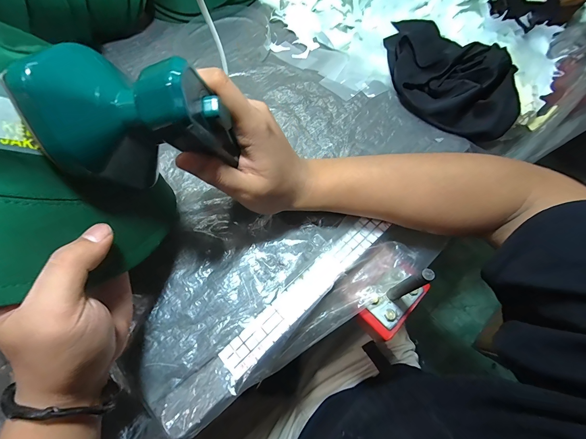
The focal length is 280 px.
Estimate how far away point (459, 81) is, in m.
0.37
